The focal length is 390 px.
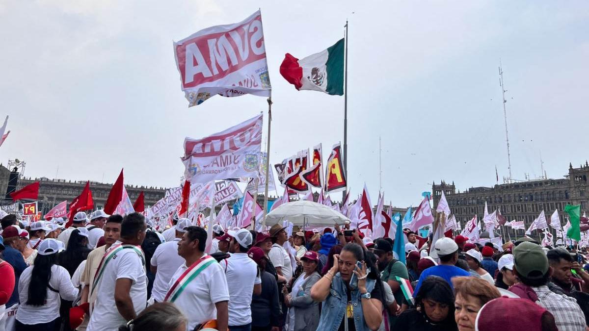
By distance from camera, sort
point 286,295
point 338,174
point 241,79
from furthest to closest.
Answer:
point 338,174, point 241,79, point 286,295

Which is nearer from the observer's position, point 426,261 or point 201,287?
point 201,287

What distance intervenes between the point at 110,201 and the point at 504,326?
10727mm

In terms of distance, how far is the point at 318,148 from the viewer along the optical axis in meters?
17.1

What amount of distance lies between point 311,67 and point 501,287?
9633mm

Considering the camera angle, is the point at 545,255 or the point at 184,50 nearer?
the point at 545,255

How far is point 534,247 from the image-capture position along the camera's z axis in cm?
330

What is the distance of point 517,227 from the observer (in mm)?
32031

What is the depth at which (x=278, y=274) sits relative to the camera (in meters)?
6.39

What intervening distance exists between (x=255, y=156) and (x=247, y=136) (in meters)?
0.55

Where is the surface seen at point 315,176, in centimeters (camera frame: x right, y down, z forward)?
(89, 46, 1647)

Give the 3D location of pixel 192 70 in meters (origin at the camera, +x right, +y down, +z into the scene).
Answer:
(-2.44, -2.26, 9.22)

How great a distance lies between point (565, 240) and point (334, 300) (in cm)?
4901

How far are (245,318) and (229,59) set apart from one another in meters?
6.58

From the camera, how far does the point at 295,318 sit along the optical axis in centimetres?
486

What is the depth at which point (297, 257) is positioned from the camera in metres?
8.47

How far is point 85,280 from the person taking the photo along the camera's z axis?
14.8ft

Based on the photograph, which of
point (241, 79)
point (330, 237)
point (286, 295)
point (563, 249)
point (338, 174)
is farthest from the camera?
point (338, 174)

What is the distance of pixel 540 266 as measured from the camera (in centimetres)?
322

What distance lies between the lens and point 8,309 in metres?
4.69

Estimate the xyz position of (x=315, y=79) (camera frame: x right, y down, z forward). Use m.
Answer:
(0.75, -3.01, 13.55)

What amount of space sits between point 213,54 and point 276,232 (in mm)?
4928
